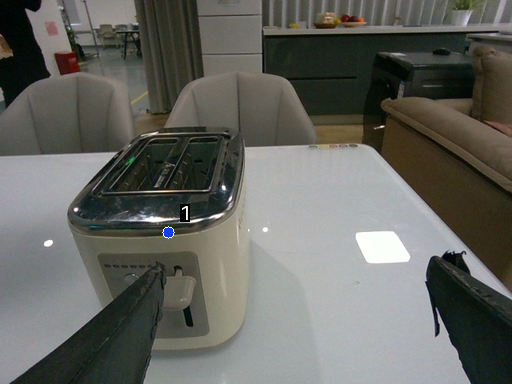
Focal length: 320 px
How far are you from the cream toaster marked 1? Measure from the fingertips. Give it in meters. 0.166 m
